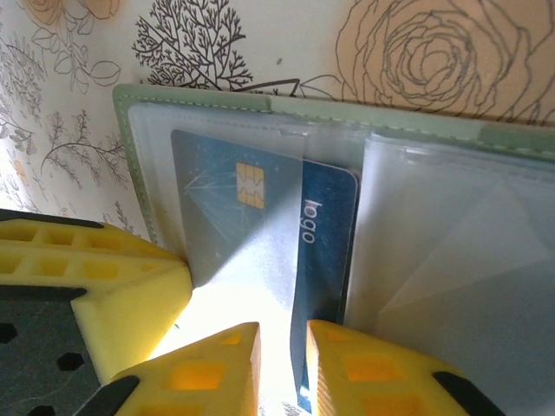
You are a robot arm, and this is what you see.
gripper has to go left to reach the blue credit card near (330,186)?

no

